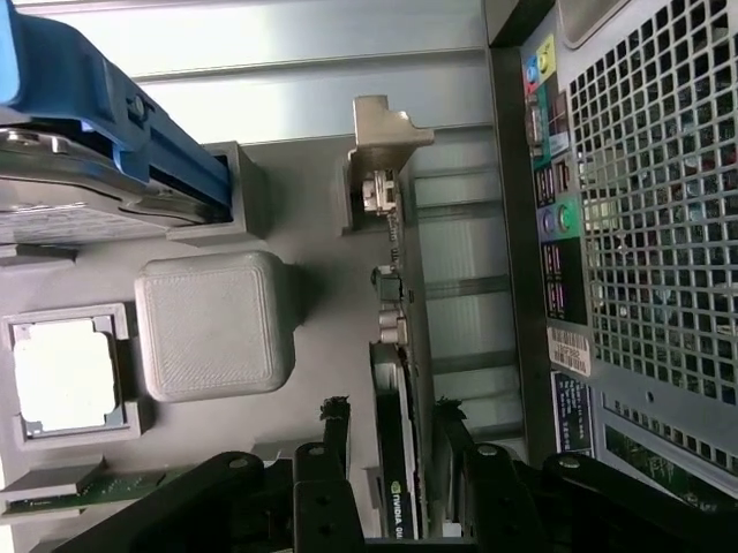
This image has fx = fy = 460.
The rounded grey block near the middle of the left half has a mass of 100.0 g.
Operator: What's the 3D distance the bright blue drive caddy at (x=104, y=104) to the tray at (x=305, y=207)?
Robot: 14.3 centimetres
Operator: Given 10 centimetres, is pixel (x=420, y=222) nearer the camera than that?
Robot: no
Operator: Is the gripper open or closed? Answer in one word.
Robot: Open
Operator: how far is it pixel (x=516, y=364) to the green memory stick at (x=115, y=489)
Robot: 20.3 centimetres
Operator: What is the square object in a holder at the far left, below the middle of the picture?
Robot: A computer processor (CPU)
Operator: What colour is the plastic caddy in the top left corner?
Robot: The plastic caddy is blue.
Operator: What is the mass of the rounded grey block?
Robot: 100.0 g
